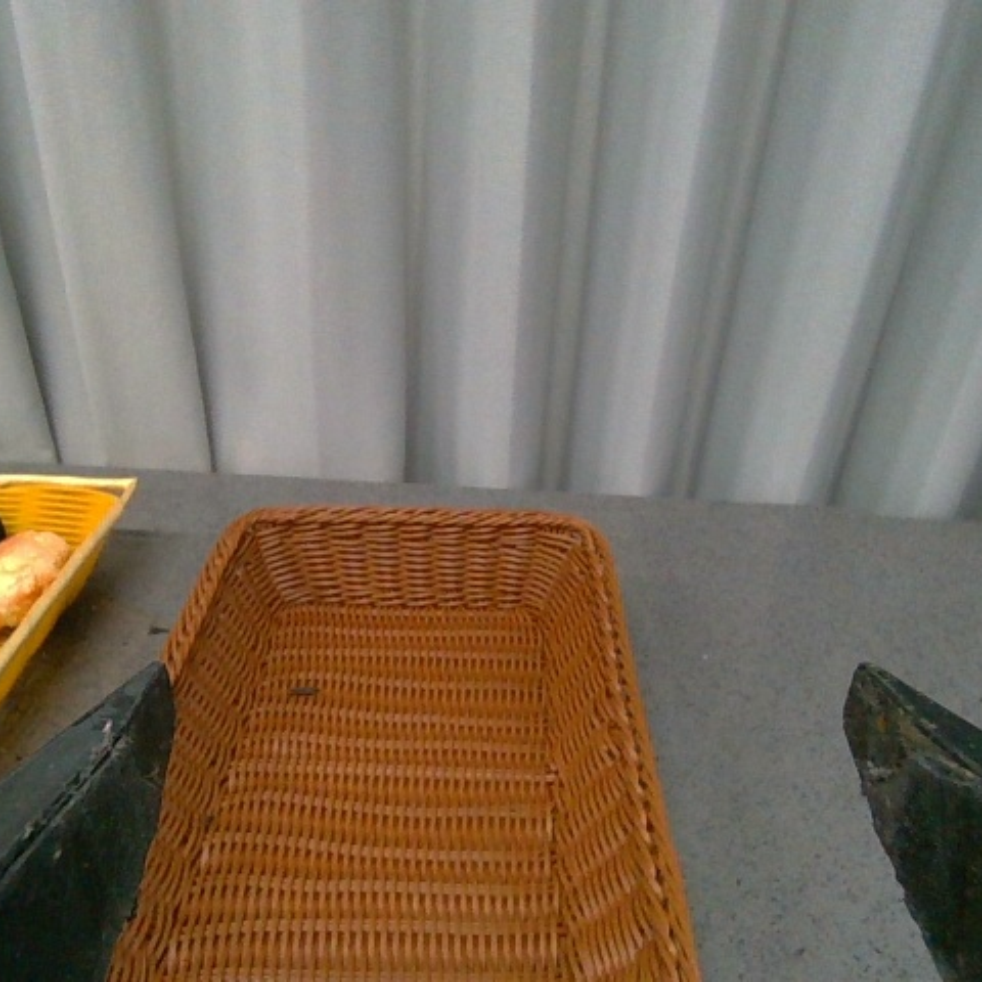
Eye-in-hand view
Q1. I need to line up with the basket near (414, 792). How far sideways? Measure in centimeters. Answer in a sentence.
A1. To line the gripper up with the basket near (414, 792), it needs to move 1.5 centimeters left.

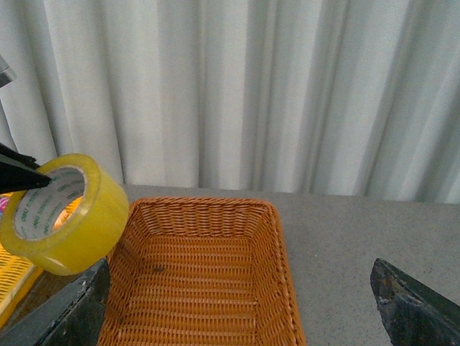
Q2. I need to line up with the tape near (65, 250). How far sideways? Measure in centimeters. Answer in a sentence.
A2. To line the gripper up with the tape near (65, 250), it needs to move 12.6 centimeters left.

